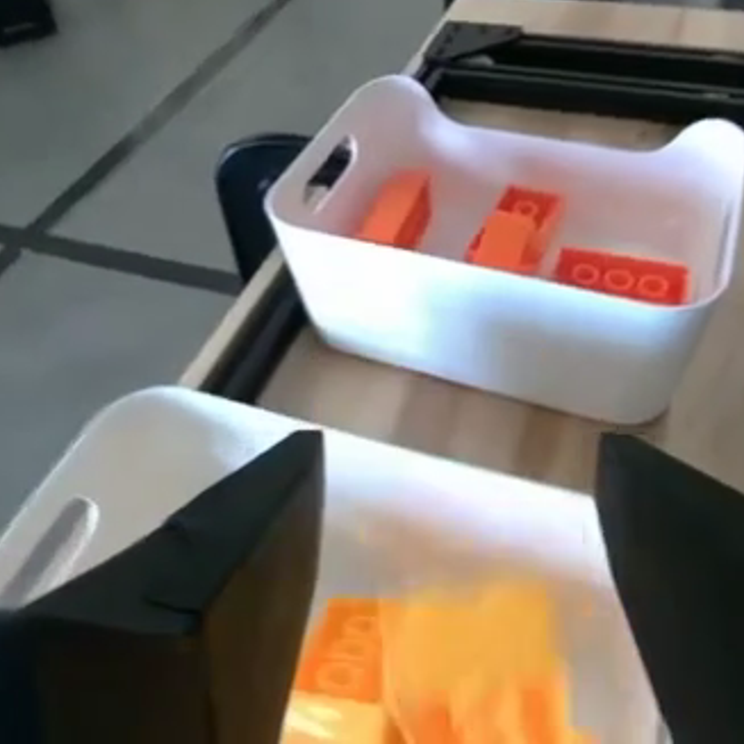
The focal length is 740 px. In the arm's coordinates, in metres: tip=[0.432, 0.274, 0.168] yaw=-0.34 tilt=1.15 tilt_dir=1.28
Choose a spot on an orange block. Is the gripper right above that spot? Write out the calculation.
Orange block: at (640, 278)
Going straight down, the gripper lands: below the image
Gap right in the image ~ 0.092 m
Gap up in the image ~ 0.220 m
Image right, in the arm's axes = (cos(yaw), sin(yaw)) = (cos(-0.34), sin(-0.34)) = (0.943, -0.333)
Image up, in the arm's axes = (-sin(yaw), cos(yaw)) = (0.333, 0.943)
Move = gap right * image right + gap up * image up = 0.092 * (0.943, -0.333) + 0.220 * (0.333, 0.943) = (0.160, 0.177) m
Target = tip + move = (0.432, 0.274) + (0.160, 0.177) = (0.592, 0.451) m
Length of the move = sqrt(0.160**2 + 0.177**2) = 0.239 m
Lined up (within 0.02 m)? 0.239 >= 0.02, so no
